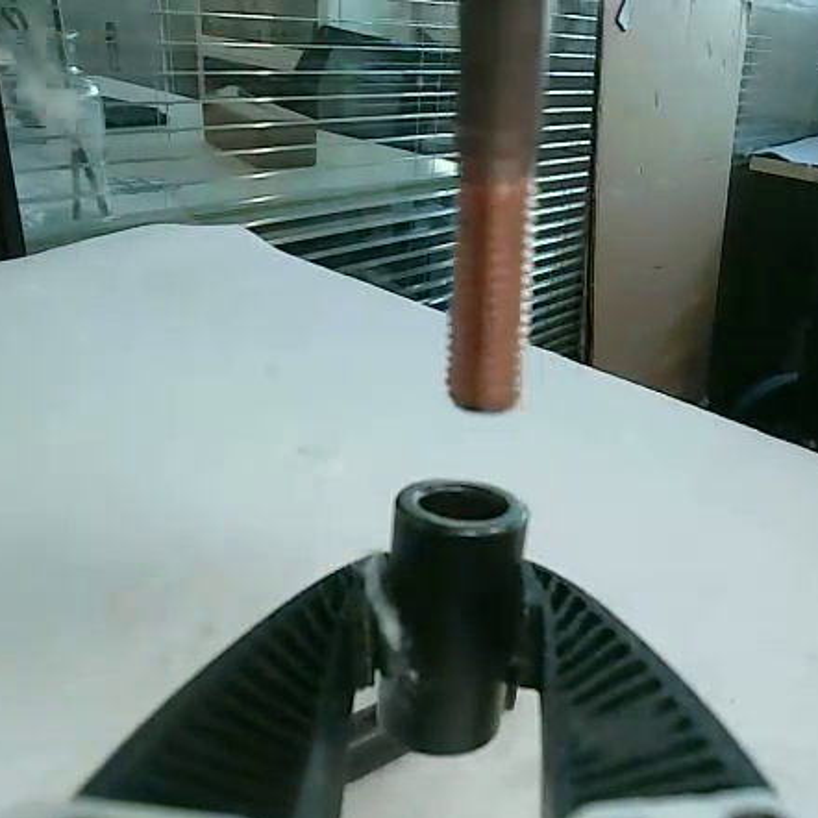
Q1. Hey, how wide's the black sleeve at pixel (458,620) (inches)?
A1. 0.9 in

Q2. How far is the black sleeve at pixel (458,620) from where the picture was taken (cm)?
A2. 12.0 cm

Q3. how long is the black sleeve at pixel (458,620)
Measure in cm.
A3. 4.2 cm

